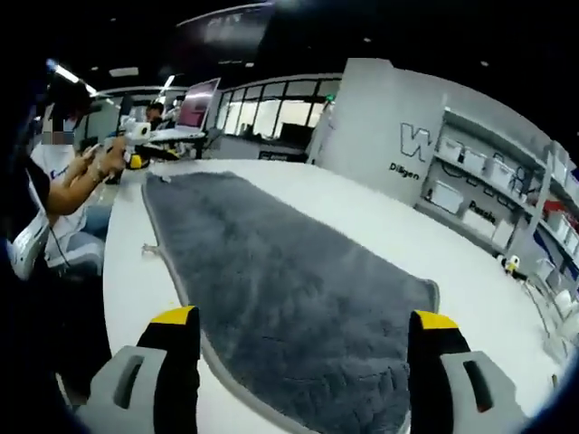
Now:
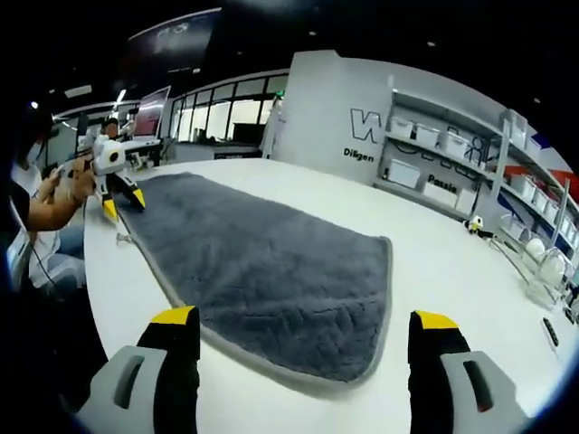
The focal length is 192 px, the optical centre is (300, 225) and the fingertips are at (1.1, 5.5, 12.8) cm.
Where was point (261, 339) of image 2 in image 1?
[297, 401]
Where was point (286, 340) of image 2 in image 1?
[324, 403]
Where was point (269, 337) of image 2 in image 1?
[305, 399]
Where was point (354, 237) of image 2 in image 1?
[403, 278]
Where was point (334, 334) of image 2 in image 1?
[372, 398]
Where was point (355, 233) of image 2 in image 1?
[405, 274]
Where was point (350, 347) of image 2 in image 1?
[385, 413]
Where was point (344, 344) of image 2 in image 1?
[381, 409]
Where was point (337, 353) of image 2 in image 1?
[371, 419]
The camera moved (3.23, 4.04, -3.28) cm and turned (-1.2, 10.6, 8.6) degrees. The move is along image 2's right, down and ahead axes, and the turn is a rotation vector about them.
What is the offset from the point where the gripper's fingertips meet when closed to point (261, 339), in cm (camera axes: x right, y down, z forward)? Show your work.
Same point in image 1: (297, 401)
Lens distortion: too large to triangulate
Depth by eye: about 13.7 cm
Right of the camera: about -3.2 cm
Down from the camera: about 9.4 cm
From the fingertips = (right, down, depth) - fingertips = (-3.2, 9.4, 13.7) - (1.1, 5.5, 12.8) = (-4.3, 3.9, 0.9) cm
Would the fingertips close on that exact spot? no
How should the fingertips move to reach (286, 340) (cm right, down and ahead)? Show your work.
Same point in image 1: (324, 403)
Lens distortion: too large to triangulate
Depth by eye: about 14.0 cm
Right of the camera: about -1.2 cm
Down from the camera: about 9.6 cm
From the fingertips = (right, down, depth) - fingertips = (-1.2, 9.6, 14.0) - (1.1, 5.5, 12.8) = (-2.3, 4.1, 1.2) cm
Would the fingertips close on that exact spot? no
